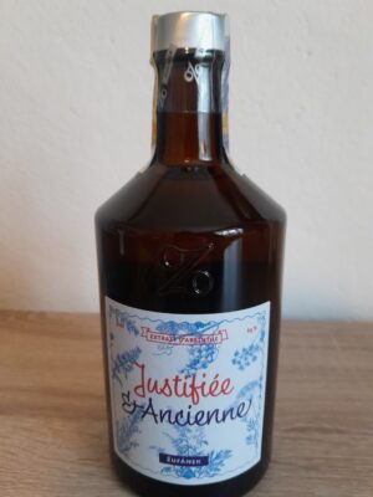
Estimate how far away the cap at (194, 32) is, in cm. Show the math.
Edges: (150, 33), (228, 30)
True span ≈ 3.2 cm
Span in the image = sqrt((228 - 150)^2 + (33 - 30)^2) = 78 px
Focal length ≈ 370 px
Distance from the camera = focal length * true span / span in the image = 370 * 3.2 / 78 = 15.2 cm
